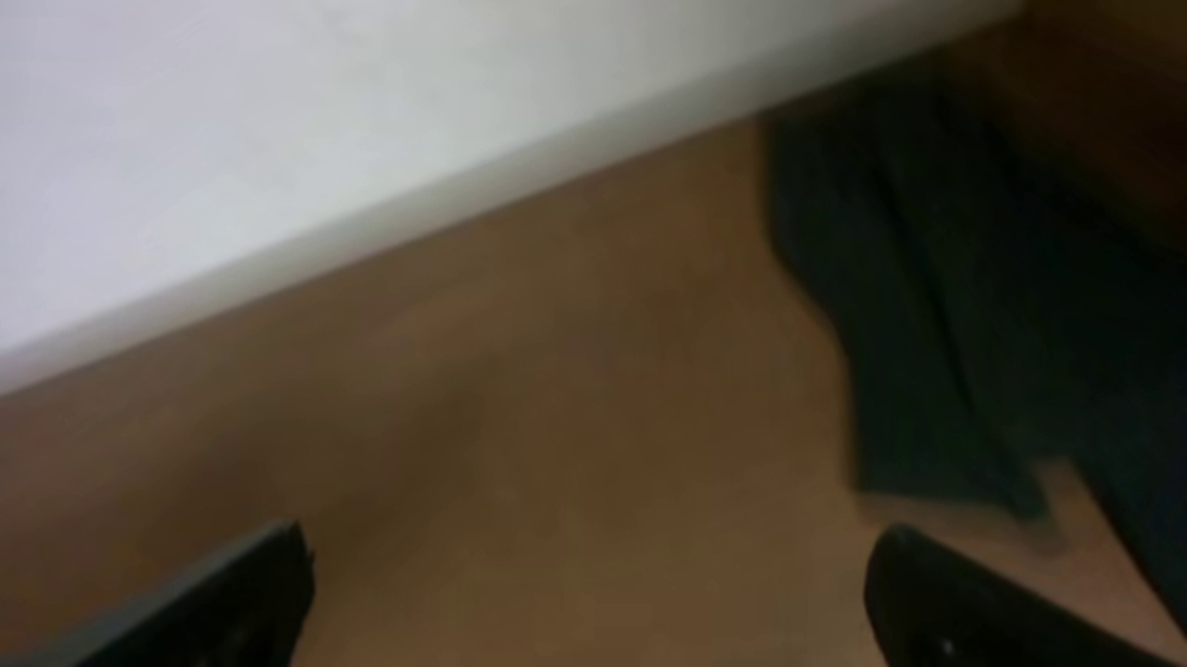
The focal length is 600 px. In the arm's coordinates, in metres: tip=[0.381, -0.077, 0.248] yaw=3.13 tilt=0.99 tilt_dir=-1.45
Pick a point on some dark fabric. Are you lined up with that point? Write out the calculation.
Dark fabric: pixel (1004, 304)
Going straight down, the gripper lands at: (681, 655)
Offset right in the image ≈ 0.213 m
Offset up in the image ≈ 0.192 m
Image right, in the arm's axes = (cos(yaw), sin(yaw)) = (cos(3.13), sin(3.13)) = (-1.000, 0.012)
Image up, in the arm's axes = (-sin(yaw), cos(yaw)) = (-0.012, -1.000)
Move = offset right · image right + offset up · image up = 0.213 · (-1.000, 0.012) + 0.192 · (-0.012, -1.000) = (-0.215, -0.189) m
New position = tip + move = (0.381, -0.077) + (-0.215, -0.189) = (0.166, -0.266) m
Distance to move = √((-0.215)² + (-0.189)²) = 0.286 m
Lined up (within 0.02 m)? 0.286 ≥ 0.02, so no
